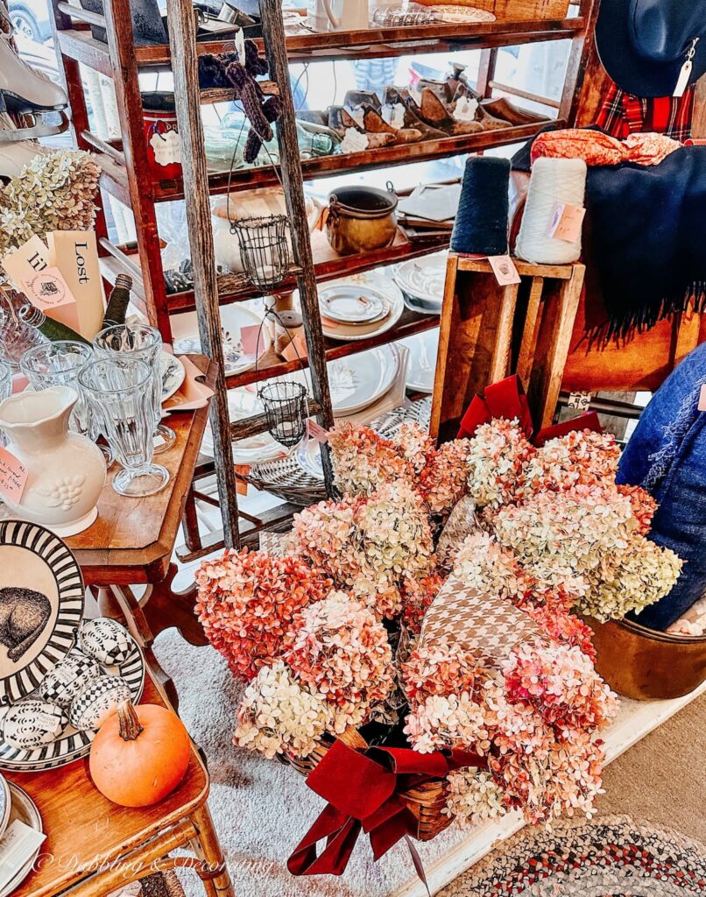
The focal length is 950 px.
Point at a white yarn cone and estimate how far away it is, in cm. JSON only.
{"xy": [544, 208], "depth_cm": 159.2}
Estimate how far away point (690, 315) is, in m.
1.84
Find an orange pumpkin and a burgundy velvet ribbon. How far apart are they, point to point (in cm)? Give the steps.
Orange pumpkin: at (139, 754), depth ≈ 105.0 cm
Burgundy velvet ribbon: at (366, 801), depth ≈ 114.7 cm
Gap in the image plane ≈ 26.8 cm
Depth gap = 114.7 - 105.0 = 9.7 cm
Straight-line distance = √(gap in the image plane² + depth gap²) = √(26.8² + 9.7²) = 28.5 cm
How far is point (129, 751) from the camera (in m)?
1.05
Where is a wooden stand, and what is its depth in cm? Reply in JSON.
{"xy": [498, 333], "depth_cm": 168.9}
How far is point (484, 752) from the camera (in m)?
1.17
